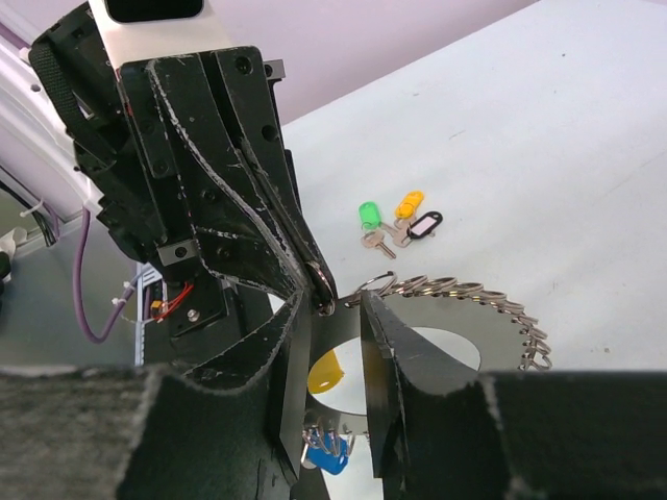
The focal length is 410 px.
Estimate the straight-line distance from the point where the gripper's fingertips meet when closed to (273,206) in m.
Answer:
0.05

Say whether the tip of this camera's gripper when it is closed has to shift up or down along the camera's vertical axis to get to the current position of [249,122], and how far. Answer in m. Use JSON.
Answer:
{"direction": "up", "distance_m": 0.074}

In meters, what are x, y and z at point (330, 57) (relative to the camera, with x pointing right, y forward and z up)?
(-0.013, 0.720, 0.346)

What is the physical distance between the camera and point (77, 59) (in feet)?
0.71

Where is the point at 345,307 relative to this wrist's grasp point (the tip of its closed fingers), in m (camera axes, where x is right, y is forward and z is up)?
(0.004, 0.010, -0.005)

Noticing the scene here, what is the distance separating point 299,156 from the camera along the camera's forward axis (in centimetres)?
63.8

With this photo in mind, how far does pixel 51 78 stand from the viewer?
22.3 centimetres

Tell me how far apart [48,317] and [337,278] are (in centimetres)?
43.5

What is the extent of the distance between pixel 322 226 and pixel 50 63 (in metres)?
0.34

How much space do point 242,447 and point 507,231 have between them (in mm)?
417

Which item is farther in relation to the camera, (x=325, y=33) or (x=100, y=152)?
(x=325, y=33)

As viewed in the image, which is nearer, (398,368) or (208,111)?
(398,368)

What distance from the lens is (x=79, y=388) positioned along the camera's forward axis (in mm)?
34

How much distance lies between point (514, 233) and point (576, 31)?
426 millimetres

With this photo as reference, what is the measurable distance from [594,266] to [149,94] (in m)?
0.38

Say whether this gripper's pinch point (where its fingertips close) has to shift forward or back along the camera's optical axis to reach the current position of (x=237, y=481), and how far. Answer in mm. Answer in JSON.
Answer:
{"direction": "back", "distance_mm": 96}

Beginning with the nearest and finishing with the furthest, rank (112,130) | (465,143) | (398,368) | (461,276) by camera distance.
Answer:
(398,368) < (112,130) < (461,276) < (465,143)

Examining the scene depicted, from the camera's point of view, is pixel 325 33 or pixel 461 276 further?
pixel 325 33

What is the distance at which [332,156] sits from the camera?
1.998 ft

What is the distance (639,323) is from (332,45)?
622 mm

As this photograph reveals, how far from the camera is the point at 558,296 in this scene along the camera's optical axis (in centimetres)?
36.0

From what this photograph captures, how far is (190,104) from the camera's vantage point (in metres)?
0.17

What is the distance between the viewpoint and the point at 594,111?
497 mm

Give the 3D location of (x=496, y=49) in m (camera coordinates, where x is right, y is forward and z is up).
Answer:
(0.260, 0.662, 0.333)

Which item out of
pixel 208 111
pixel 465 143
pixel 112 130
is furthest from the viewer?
pixel 465 143

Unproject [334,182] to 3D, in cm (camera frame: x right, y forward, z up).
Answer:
(-0.6, 56.7, 9.7)

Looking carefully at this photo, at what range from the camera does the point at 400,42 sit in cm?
74.3
